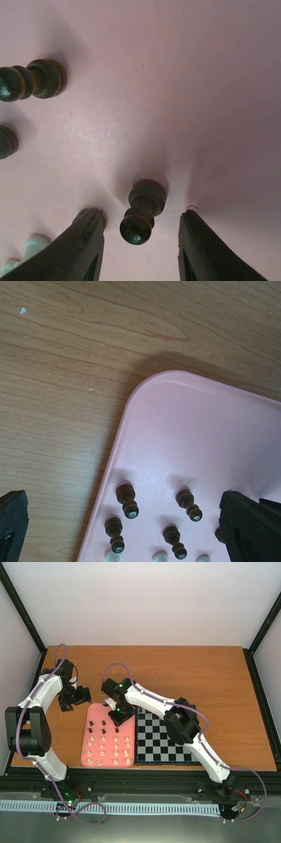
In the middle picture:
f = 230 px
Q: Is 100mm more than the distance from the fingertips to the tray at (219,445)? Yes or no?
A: no
